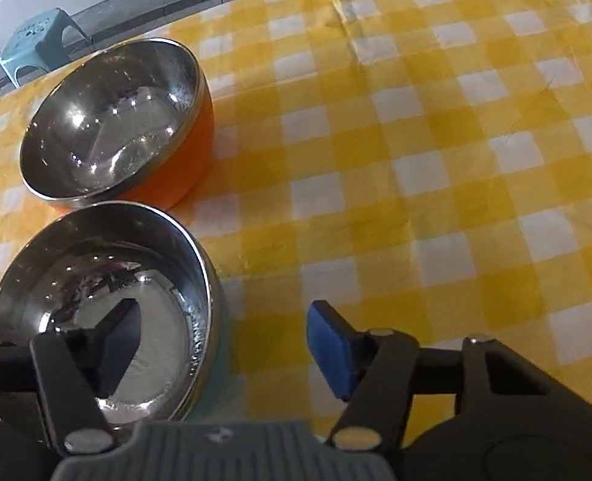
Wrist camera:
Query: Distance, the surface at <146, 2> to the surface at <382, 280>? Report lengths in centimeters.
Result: 126.0 centimeters
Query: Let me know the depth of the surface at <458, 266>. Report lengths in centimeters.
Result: Its depth is about 22.4 centimeters.
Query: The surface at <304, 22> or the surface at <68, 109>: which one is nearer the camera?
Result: The surface at <68, 109> is in front.
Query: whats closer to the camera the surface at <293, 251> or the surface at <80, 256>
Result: It looks like the surface at <80, 256> is nearer.
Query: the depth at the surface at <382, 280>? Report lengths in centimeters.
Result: Somewhere near 23.0 centimeters.
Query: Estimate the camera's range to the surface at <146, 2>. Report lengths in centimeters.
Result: Close to 115.4 centimeters.
